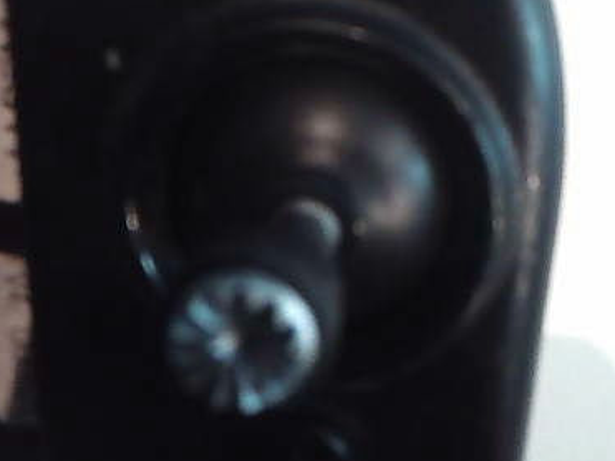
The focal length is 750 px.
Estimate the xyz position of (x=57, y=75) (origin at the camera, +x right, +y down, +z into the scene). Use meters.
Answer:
(-0.020, -0.013, 0.064)

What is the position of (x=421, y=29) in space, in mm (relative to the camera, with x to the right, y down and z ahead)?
(9, -16, 58)

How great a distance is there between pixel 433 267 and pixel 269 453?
0.077ft

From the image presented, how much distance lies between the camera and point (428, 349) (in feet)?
0.217

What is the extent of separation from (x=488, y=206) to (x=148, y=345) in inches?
1.29

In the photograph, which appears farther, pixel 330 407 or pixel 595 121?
pixel 595 121

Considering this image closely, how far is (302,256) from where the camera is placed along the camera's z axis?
0.190ft

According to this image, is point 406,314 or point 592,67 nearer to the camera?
point 406,314

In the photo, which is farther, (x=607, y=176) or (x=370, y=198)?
(x=607, y=176)

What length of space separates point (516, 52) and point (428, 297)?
0.022 m

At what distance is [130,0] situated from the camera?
0.200ft

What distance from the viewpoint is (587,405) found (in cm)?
10.8

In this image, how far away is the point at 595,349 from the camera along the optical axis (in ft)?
0.341

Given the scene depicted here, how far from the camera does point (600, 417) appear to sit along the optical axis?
0.355ft

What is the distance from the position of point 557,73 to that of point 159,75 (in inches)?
1.28

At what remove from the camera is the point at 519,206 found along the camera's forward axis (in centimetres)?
6.1

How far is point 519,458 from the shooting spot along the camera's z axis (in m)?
0.074

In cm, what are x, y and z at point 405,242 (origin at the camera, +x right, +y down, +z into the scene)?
(0.8, 0.1, 6.4)

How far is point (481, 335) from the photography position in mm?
66

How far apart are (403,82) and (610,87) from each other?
43 mm
